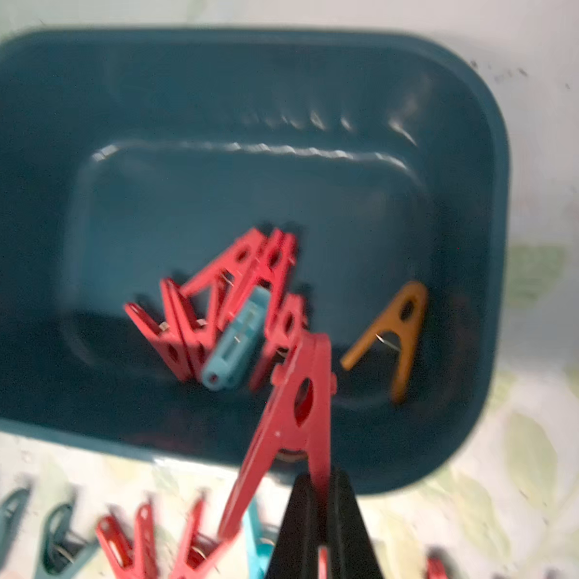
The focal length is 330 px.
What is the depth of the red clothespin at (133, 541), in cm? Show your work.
Actual size ≈ 3.1 cm
Edges: (99, 543), (154, 540)
Apparent size = √((154 - 99)² + (543 - 540)²) = 55 px
Depth = focal length · actual size / apparent size = 330 · 3.1 / 55 = 18.6 cm
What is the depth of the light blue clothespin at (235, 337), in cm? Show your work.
Actual size ≈ 1.9 cm
Edges: (224, 331), (254, 349)
Apparent size = √((254 - 224)² + (349 - 331)²) = 35 px
Depth = focal length · actual size / apparent size = 330 · 1.9 / 35 = 17.9 cm
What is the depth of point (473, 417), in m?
0.117
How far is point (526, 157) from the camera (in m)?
0.182
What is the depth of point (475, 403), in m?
0.117
